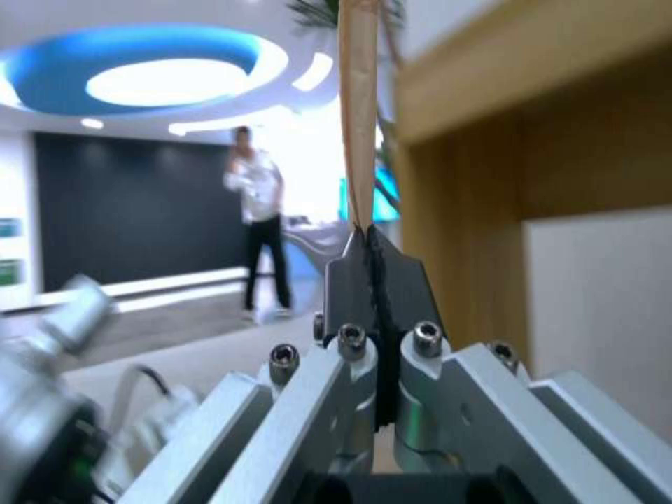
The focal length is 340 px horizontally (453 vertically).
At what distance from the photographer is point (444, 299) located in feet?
1.91

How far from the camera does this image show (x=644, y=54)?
12.69 inches

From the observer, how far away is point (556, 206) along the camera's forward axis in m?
0.68

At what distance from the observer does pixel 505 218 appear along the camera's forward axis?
69.7 centimetres

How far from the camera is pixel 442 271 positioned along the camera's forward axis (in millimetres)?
587

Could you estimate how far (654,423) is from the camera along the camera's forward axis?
31.81 inches

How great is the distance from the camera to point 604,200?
0.62 m
